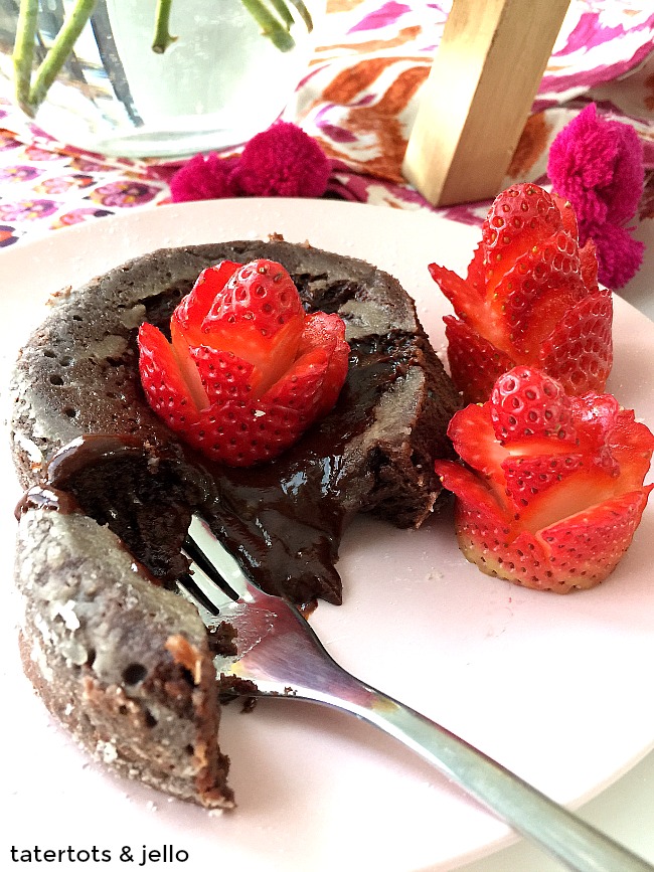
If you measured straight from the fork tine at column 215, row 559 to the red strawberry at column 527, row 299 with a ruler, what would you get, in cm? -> Approximately 8.2 centimeters
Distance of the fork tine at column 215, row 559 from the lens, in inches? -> Approximately 10.0 inches
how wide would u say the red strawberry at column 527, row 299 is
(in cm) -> Approximately 3.6 centimeters
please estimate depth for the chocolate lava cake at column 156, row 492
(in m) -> Approximately 0.258 meters
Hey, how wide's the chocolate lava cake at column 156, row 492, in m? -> Approximately 0.101 meters
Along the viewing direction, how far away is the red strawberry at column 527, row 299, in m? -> Approximately 0.277 meters
